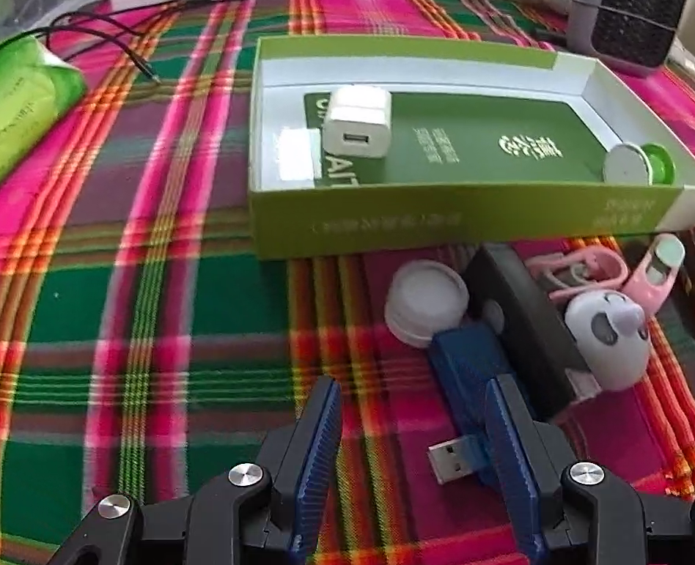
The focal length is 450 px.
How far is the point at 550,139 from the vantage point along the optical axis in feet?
0.811

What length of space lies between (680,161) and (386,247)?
190 millimetres

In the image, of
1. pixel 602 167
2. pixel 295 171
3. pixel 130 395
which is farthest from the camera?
pixel 602 167

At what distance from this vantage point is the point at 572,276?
6.55 inches

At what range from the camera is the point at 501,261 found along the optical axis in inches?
5.96

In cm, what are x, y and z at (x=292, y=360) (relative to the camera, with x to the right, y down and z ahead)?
(-1.9, 2.7, 15.4)

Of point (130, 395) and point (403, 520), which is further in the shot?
point (130, 395)

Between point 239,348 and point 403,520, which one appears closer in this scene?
point 403,520

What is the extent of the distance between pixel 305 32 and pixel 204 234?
0.219 m

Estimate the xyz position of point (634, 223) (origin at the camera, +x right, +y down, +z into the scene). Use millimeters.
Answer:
(144, -30, 193)

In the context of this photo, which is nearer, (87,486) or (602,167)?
(87,486)

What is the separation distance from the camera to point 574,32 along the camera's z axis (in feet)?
1.088

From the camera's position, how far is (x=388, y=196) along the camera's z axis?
0.521 ft

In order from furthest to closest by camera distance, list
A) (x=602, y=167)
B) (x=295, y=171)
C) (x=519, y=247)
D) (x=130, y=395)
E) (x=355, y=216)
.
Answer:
(x=602, y=167)
(x=295, y=171)
(x=519, y=247)
(x=355, y=216)
(x=130, y=395)

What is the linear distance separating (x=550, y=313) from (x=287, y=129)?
0.545ft

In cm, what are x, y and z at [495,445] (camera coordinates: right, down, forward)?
(3.5, 4.0, 10.0)

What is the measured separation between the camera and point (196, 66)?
28.4 cm

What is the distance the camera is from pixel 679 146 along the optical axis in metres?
0.206

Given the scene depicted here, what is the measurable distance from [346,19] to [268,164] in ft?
0.710

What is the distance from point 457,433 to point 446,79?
0.754 feet

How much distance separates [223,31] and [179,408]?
313mm

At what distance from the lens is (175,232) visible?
0.187 m

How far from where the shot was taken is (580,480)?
0.070 meters
